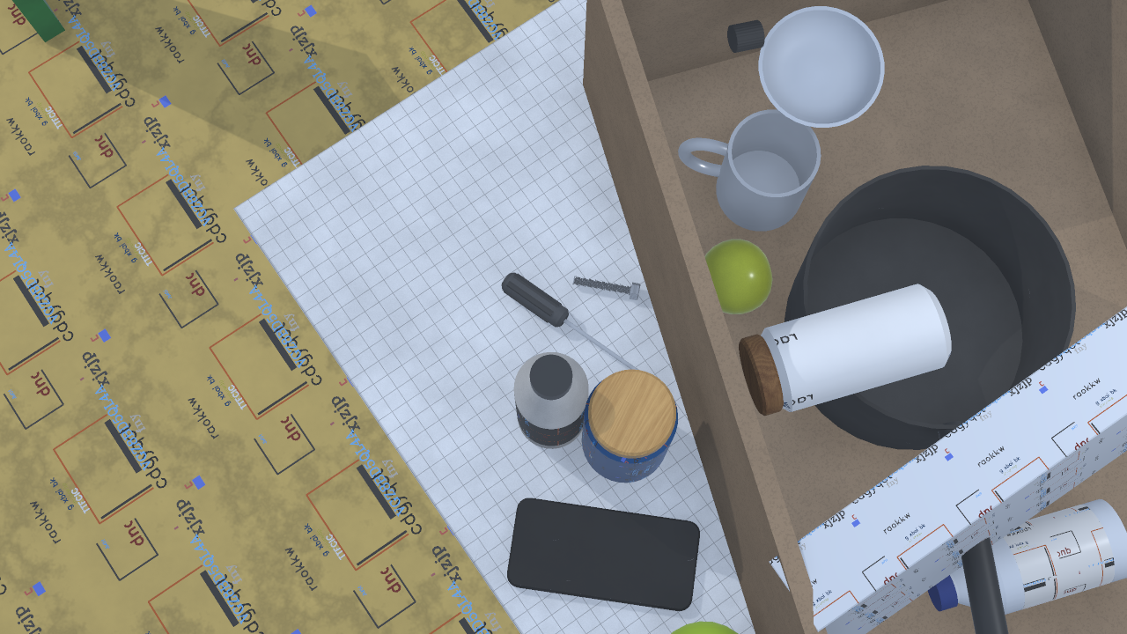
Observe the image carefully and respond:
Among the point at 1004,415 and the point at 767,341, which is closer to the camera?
the point at 1004,415

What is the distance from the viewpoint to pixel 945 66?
4.203 feet

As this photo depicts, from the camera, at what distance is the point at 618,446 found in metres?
1.075

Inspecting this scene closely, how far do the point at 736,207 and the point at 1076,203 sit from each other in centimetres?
28.7

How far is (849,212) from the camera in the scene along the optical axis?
1183 millimetres

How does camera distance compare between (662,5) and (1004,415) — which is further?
(662,5)

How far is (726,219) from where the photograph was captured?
124.7 cm

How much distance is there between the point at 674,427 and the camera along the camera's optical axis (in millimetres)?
1097

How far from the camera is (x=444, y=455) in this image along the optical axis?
1202mm

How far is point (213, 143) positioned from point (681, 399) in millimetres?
1258

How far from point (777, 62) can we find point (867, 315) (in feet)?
0.797

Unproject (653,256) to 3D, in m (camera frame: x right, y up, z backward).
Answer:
(0.068, 0.046, -1.148)

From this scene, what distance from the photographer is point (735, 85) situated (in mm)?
1276

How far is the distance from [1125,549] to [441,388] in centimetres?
53.4

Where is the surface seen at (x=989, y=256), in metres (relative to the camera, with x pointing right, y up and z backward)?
(0.346, 0.049, -1.236)

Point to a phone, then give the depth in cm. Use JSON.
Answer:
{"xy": [604, 554], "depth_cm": 117.6}

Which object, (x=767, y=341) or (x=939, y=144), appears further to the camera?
(x=939, y=144)

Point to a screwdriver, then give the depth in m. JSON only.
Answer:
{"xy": [546, 307], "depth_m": 1.212}

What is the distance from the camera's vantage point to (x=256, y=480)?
7.026 feet
